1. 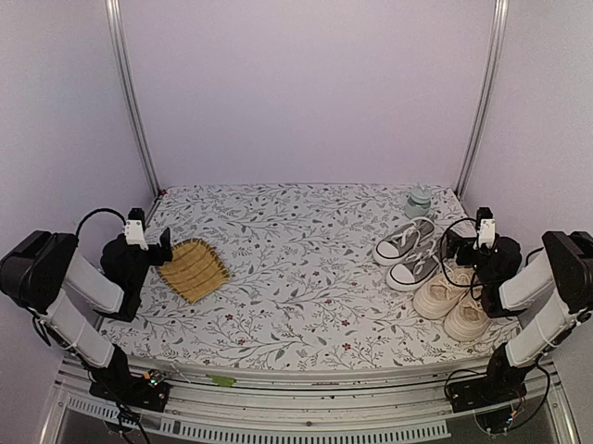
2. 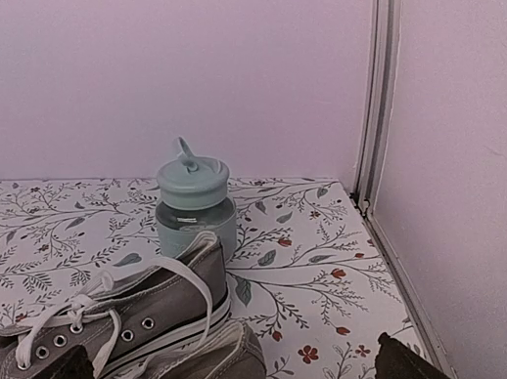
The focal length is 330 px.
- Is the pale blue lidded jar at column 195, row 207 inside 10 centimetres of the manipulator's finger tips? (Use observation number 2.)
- no
